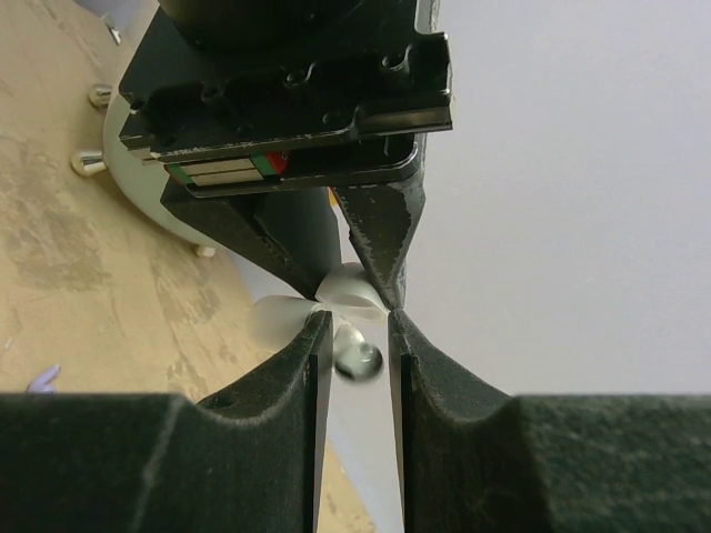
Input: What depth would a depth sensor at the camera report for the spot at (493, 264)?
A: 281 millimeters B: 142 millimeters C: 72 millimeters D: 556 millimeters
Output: D
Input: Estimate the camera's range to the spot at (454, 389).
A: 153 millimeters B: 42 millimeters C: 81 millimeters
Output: C
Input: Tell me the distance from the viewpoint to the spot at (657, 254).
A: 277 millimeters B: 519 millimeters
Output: B
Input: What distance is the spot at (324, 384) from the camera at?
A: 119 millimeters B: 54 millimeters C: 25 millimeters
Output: A
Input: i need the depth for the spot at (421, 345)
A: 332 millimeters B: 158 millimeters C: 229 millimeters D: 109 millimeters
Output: D
